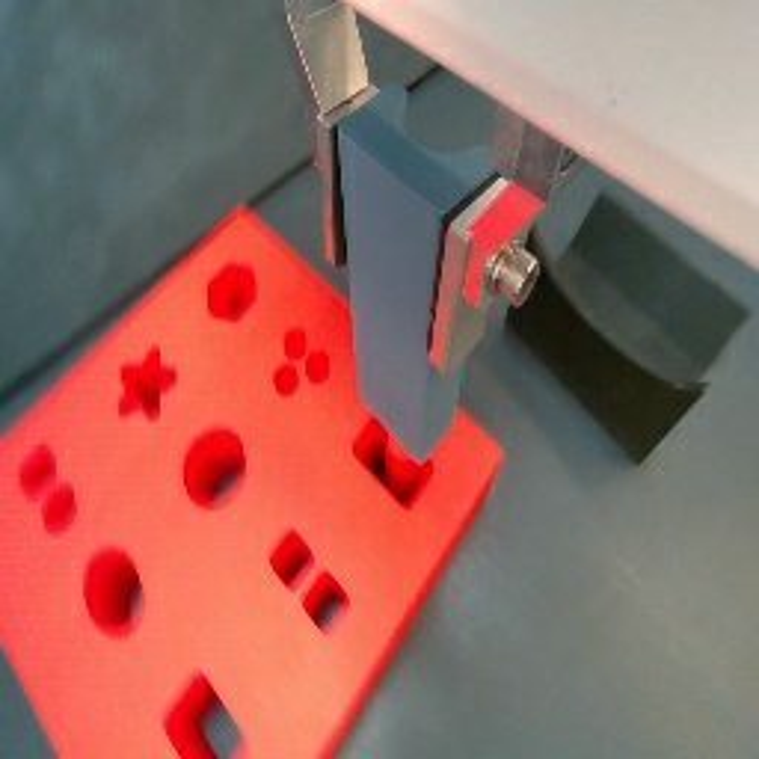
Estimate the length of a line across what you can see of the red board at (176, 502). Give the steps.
Physical size ≈ 22.8 cm
Edge pixels: (58, 391), (368, 684)
Apparent size = √((368 - 58)² + (684 - 391)²) = 427 px
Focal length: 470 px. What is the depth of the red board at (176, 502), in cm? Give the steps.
Depth = focal length × physical size / apparent size = 470 × 22.8 / 427 = 25.1 cm
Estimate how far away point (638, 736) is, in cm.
24.9
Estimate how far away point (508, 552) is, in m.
0.289
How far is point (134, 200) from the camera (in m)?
0.363
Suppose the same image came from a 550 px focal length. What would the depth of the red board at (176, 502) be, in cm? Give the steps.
Depth = focal length × physical size / apparent size = 550 × 22.8 / 427 = 29.4 cm
